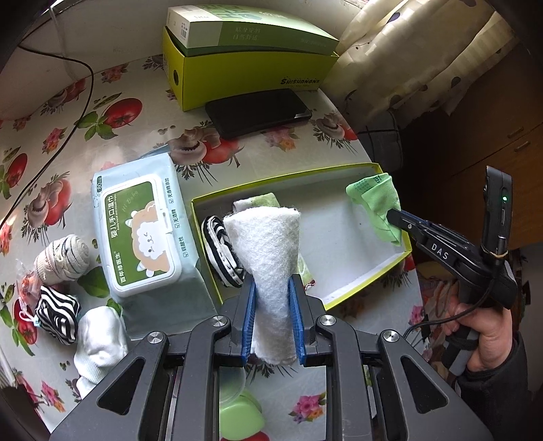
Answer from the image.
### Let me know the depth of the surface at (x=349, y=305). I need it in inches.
10.1 inches

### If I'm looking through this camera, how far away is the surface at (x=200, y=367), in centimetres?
5.3 centimetres

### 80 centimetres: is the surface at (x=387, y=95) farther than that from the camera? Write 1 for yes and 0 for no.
0

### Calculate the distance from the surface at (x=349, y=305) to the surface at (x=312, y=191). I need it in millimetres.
164 millimetres

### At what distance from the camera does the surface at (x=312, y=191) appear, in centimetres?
27.5 centimetres

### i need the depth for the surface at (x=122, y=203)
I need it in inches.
5.7 inches

